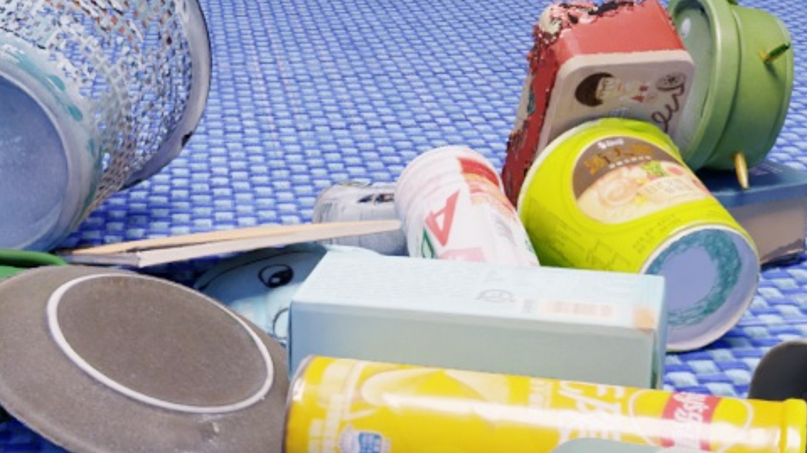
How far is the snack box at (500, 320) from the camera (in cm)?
73.6
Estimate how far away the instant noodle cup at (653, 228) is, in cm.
88.8
